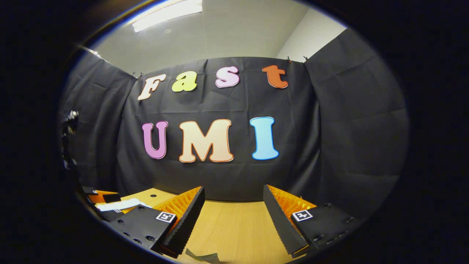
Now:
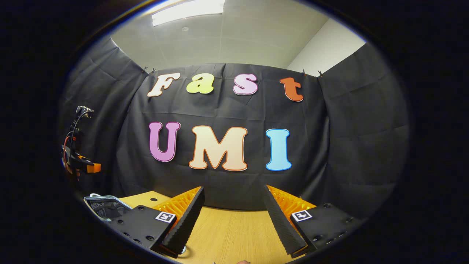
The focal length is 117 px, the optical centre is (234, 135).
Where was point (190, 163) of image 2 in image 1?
[180, 158]
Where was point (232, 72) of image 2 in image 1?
[214, 66]
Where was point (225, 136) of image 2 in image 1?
[210, 129]
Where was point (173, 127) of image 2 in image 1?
[162, 125]
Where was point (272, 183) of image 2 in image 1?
[261, 172]
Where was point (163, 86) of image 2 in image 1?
[151, 89]
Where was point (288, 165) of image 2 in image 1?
[276, 153]
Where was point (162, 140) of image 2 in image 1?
[154, 139]
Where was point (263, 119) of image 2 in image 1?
[246, 109]
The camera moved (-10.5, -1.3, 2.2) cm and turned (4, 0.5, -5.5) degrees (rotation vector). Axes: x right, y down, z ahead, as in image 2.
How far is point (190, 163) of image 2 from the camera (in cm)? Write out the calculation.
In image 1: (180, 158)
Lens distortion: too large to triangulate
Depth ≈ 66.1 cm
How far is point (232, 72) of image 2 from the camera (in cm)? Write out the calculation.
In image 1: (214, 66)
Lens distortion: too large to triangulate
Depth ≈ 85.8 cm
